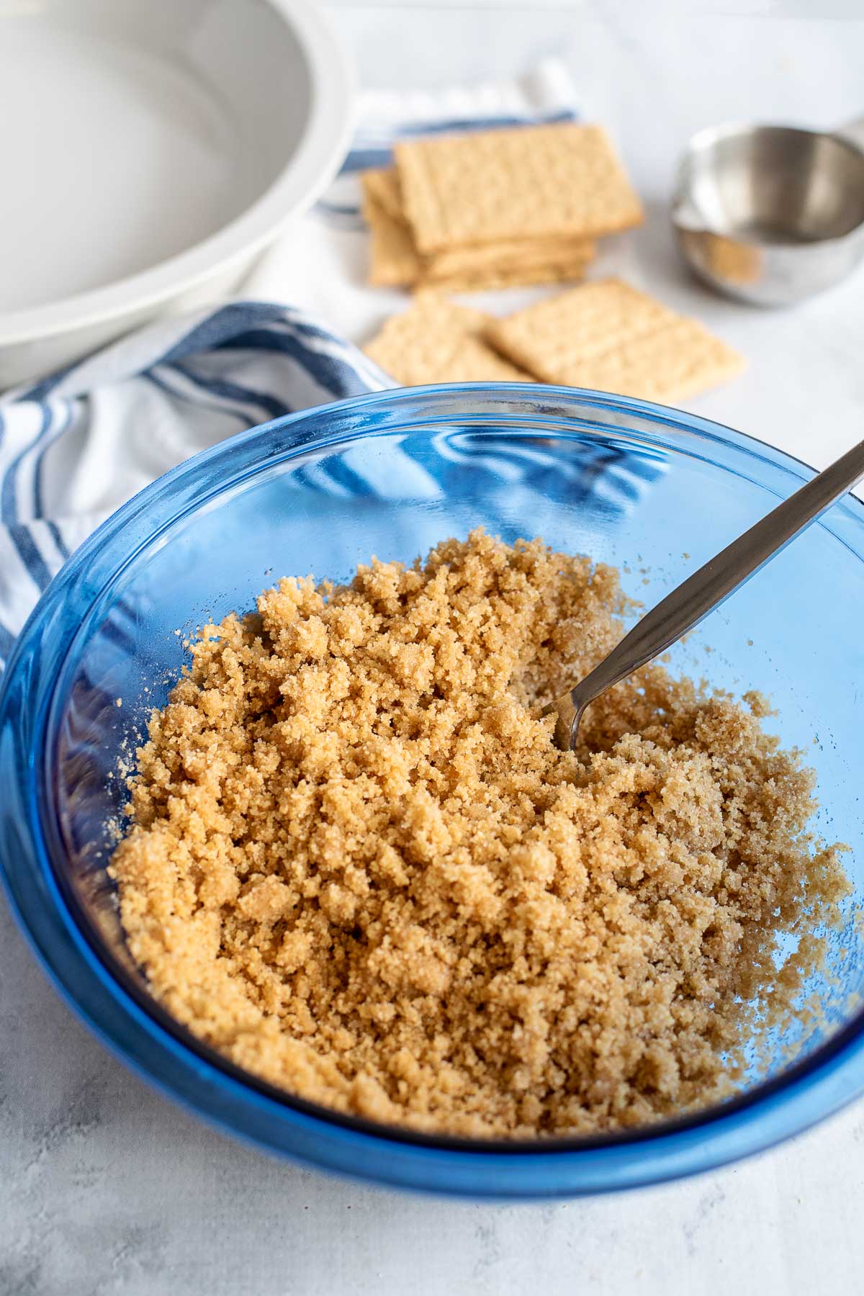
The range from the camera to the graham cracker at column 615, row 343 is 21.3 in.
